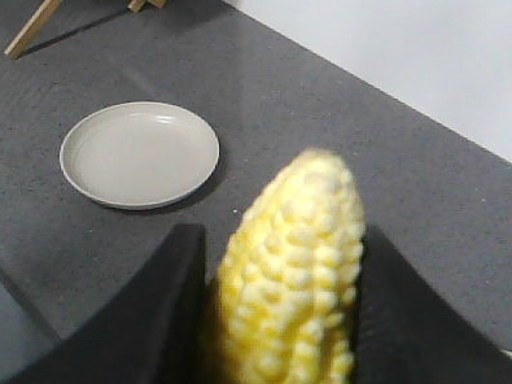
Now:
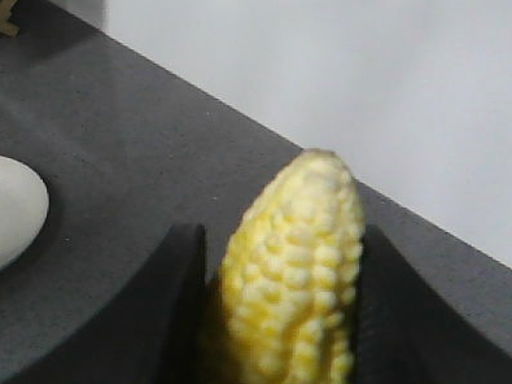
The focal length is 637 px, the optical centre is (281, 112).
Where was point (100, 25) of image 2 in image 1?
[234, 2]
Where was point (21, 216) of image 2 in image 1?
[193, 156]
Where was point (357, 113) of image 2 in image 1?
[491, 86]
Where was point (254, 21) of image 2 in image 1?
out of view
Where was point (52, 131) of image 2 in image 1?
[206, 90]
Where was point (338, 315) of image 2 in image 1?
on the gripper
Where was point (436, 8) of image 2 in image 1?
out of view
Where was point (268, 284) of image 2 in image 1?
moved
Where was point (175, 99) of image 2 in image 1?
[310, 69]
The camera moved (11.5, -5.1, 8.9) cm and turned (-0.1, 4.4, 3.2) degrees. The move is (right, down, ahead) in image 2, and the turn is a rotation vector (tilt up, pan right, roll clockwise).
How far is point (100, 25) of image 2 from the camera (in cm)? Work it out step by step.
Match in image 1: (234, 2)
Lens distortion: small
Corrected for the turn = (234, 2) rotated by (0.1, -4.4, -3.2) degrees = (178, 4)
Shift in x = 178 − 100 = 78 px
Pixels from centre = 178 − 281 = -103 px
Depth = (focal length × move right − pixels from centre × move ahead) / shift = (637 × 11.5 − (-103) × 8.9) / 78 = (7325.5 − (-916.7)) / 78 = 8242.2 / 78 = 105.7 cm
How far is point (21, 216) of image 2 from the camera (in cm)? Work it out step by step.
Match in image 1: (193, 156)
Lens distortion: small
Corrected for the turn = (193, 156) rotated by (0.1, -4.4, -3.2) degrees = (145, 162)
Shift in x = 145 − 21 = 124 px
Pixels from centre = 145 − 281 = -136 px
Depth = (focal length × move right − pixels from centre × move ahead) / shift = (637 × 11.5 − (-136) × 8.9) / 124 = (7325.5 − (-1210.4)) / 124 = 8535.9 / 124 = 68.8 cm
